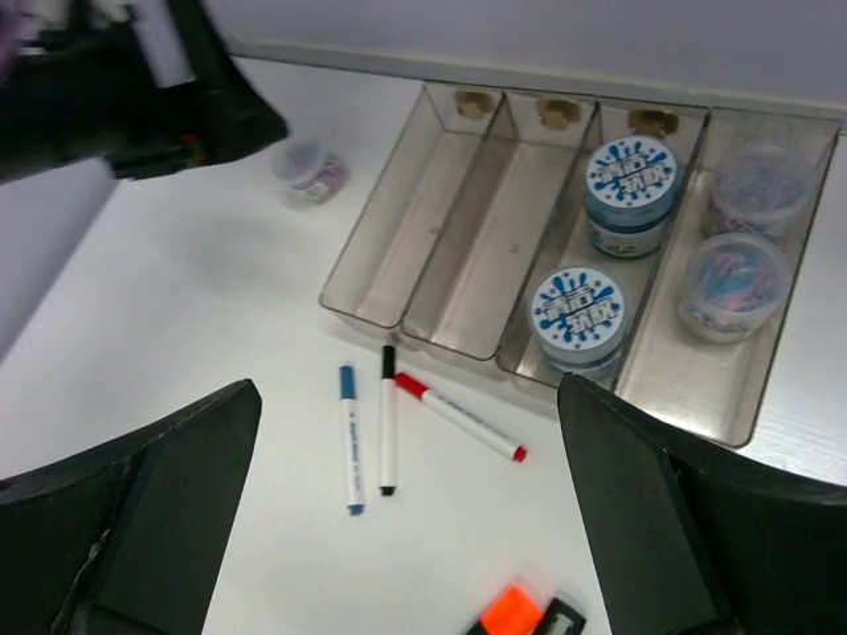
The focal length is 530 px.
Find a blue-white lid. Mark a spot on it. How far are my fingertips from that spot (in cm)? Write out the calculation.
Where the fingertips would meet: pixel (407, 388), depth ≈ 14.9 cm
Blue-white lid: pixel (577, 307), depth ≈ 33.4 cm
Ahead = object depth - fingertip depth = 33.4 - 14.9 = 18.5 cm
Right of the fingertips ≈ 10.2 cm
Down from the fingertips ≈ -2.8 cm
Straight-line distance = sqrt(ahead^2 + right^2 + down^2) = sqrt(18.5^2 + 10.2^2 + (-2.8)^2) = 21.3 cm
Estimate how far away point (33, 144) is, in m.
0.258
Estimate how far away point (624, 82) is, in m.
0.482
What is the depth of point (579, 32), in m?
0.465
